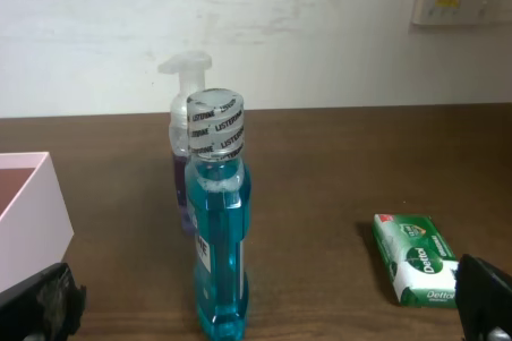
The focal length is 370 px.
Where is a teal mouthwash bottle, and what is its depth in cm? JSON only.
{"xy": [216, 171], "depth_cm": 20.4}
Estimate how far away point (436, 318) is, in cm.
28.1
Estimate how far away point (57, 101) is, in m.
0.602
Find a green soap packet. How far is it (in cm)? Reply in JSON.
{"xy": [418, 256], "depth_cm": 29.4}
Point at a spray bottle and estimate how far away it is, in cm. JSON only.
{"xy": [189, 64], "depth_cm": 58.5}
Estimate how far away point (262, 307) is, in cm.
28.7
